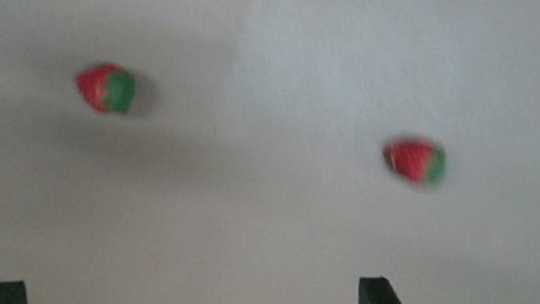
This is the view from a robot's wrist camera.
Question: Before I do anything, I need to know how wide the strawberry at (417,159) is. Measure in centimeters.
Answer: about 3.7 cm

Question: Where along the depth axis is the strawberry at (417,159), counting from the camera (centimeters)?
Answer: about 36.1 cm

